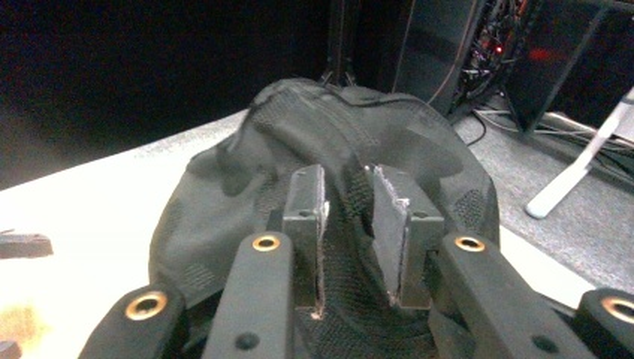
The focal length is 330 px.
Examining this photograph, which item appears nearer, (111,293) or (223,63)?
(111,293)

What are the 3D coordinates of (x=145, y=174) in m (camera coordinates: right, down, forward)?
(-0.258, -0.007, 0.490)

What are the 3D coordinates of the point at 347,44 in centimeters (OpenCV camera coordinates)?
(13.8, -59.6, 143.3)

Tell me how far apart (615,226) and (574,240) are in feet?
0.701

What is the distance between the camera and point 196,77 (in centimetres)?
110.5

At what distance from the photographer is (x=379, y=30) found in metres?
1.364

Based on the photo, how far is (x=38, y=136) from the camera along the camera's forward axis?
2.878 feet

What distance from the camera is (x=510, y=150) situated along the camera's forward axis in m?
1.604

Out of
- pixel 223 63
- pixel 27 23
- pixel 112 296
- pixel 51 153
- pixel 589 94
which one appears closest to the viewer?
pixel 112 296

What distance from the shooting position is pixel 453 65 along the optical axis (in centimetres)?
131.6

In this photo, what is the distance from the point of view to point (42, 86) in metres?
0.822

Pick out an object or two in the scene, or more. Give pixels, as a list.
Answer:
- cap (241, 186)

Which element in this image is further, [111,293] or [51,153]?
[51,153]

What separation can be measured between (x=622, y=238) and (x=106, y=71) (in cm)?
183.8

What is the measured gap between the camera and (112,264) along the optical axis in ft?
1.223

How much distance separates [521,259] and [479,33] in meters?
1.628

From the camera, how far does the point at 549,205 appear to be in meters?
1.283

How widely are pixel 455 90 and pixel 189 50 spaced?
1096 millimetres
